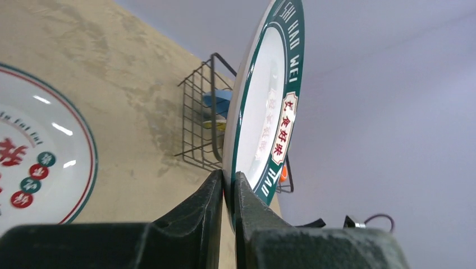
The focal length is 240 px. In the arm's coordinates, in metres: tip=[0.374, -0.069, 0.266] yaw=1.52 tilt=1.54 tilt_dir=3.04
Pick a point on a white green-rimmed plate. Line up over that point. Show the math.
White green-rimmed plate: pixel (48, 154)
Spot straight below the gripper: (30, 237)
Gap right in the picture ≈ -0.026 m (measured in the arm's xy plane; from this camera angle, the point appears right of the landing spot)
Gap up in the picture ≈ 0.086 m
Picture right, in the arm's axes = (cos(yaw), sin(yaw)) = (cos(1.52), sin(1.52)) = (0.051, 0.999)
Picture up, in the arm's axes = (-sin(yaw), cos(yaw)) = (-0.999, 0.051)
Move = gap right × picture right + gap up × picture up = -0.026 × (0.051, 0.999) + 0.086 × (-0.999, 0.051) = (-0.087, -0.022) m
Goal = tip + move = (0.374, -0.069) + (-0.087, -0.022) = (0.287, -0.091) m
Length of the move = √((-0.087)² + (-0.022)²) = 0.090 m
Lined up to begin with (within 0.02 m)? 0.090 ≥ 0.02, so no
